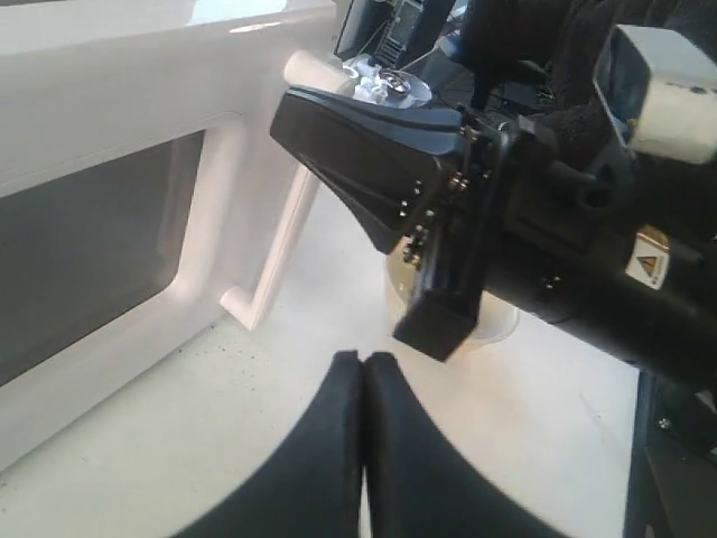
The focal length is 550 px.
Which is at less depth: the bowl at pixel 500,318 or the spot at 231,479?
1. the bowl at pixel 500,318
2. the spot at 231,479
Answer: 2
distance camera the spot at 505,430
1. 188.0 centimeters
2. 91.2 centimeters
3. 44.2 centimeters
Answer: 3
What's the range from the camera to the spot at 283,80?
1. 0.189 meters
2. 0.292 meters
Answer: 2
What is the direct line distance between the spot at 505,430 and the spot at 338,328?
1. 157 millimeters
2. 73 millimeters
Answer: 1
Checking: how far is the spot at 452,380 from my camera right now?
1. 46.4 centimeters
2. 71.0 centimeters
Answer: 1
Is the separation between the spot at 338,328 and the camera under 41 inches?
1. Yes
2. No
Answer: 1
